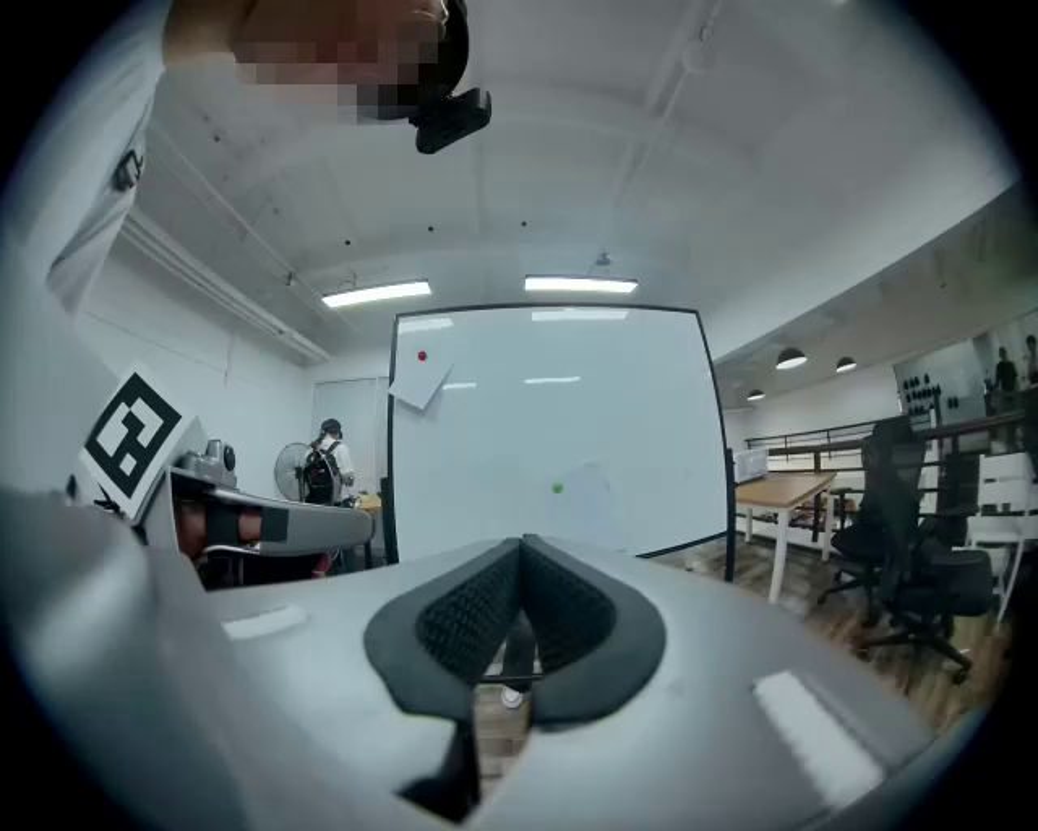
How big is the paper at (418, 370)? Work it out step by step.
Real span: about 18.0 cm
Edge pixels: (404, 401), (429, 350)
Span in the image = sqrt((429 - 404)^2 + (401 - 350)^2) = 57 px
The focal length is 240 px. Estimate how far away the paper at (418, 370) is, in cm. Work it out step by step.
Depth = focal length * real span / span in the image = 240 * 18.0 / 57 = 75.8 cm
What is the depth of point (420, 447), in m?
0.70
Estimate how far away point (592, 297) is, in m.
3.49
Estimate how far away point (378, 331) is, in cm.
332.8
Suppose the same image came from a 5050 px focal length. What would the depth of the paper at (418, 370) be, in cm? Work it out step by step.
Depth = focal length * real span / span in the image = 5050 * 18.0 / 57 = 1594.7 cm
